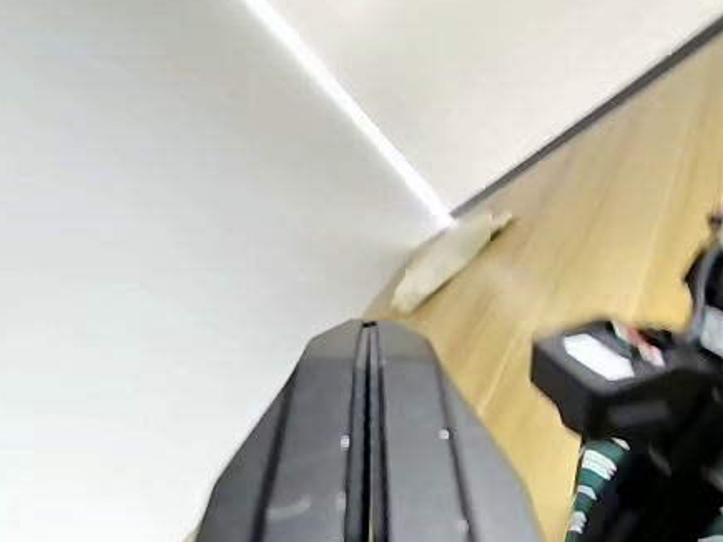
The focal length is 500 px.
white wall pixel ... (x=68, y=177)
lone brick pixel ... Not in view.
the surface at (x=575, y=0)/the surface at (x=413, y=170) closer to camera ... The surface at (x=575, y=0).
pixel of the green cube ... Not in frame.
